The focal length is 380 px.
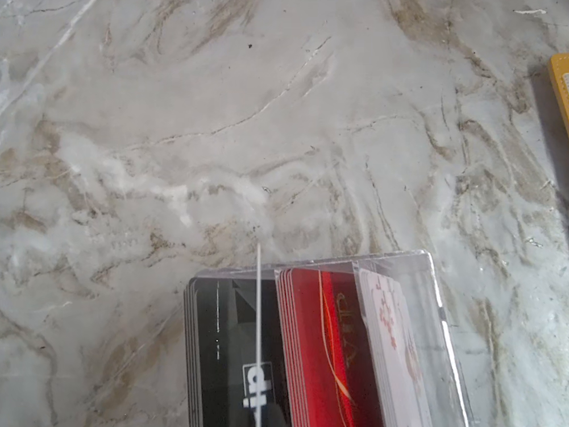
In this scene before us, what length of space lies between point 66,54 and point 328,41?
0.601 ft

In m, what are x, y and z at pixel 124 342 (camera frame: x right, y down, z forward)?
(-0.089, 0.066, 0.205)

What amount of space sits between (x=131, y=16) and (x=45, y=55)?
0.217 feet

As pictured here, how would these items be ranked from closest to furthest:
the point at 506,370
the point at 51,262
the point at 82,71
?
the point at 506,370
the point at 51,262
the point at 82,71

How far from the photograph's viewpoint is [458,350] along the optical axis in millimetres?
201

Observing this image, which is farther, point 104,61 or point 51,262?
point 104,61

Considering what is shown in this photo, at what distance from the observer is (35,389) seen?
199 mm

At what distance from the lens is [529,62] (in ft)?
0.814

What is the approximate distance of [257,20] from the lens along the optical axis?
0.867 feet

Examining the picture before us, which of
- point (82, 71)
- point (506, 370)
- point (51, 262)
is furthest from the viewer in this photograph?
point (82, 71)

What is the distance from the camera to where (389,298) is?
0.580 ft

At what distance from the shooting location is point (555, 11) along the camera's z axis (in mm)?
258

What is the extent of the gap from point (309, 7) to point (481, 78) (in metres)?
0.119

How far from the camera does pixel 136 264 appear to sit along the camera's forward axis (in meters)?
0.217

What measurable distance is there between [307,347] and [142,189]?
0.141 m

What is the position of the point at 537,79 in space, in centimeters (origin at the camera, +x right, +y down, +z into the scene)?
(15.1, -7.6, 24.4)

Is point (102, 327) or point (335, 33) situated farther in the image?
point (335, 33)

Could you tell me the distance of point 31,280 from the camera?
0.216 metres

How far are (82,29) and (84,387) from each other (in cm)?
22.5

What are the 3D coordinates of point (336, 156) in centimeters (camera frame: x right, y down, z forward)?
(3.0, -3.1, 23.4)

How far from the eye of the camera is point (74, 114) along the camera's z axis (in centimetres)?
24.7

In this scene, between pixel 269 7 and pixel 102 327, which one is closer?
pixel 102 327

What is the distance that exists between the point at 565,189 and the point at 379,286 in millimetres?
133
